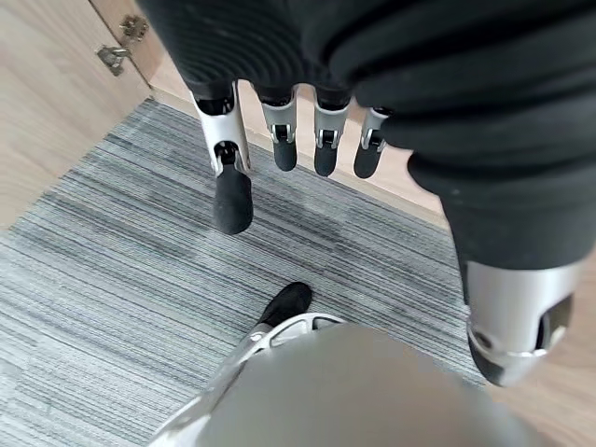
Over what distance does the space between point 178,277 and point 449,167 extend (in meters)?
0.614

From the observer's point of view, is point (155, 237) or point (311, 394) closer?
point (311, 394)

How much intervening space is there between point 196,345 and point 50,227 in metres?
0.379

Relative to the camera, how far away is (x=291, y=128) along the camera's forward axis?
17.2 centimetres

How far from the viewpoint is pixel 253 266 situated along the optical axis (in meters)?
0.602

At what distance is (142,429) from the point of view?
534 millimetres

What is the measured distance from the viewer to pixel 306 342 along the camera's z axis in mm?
138

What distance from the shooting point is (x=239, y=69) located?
0.084 meters

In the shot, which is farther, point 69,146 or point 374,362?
point 69,146

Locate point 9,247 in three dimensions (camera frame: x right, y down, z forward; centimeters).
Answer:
(-57.3, 4.9, 58.9)

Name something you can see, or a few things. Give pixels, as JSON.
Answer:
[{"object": "grey carpet", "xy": [112, 279]}]

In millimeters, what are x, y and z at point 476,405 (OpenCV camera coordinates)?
(57, 58, 89)

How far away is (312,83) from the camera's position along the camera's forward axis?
0.274 ft

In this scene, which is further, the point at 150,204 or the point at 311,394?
the point at 150,204

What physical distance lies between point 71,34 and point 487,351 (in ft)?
1.919

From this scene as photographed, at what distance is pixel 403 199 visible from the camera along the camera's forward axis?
22.33 inches

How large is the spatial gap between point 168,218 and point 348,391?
0.595 m

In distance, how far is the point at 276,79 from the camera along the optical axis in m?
0.084
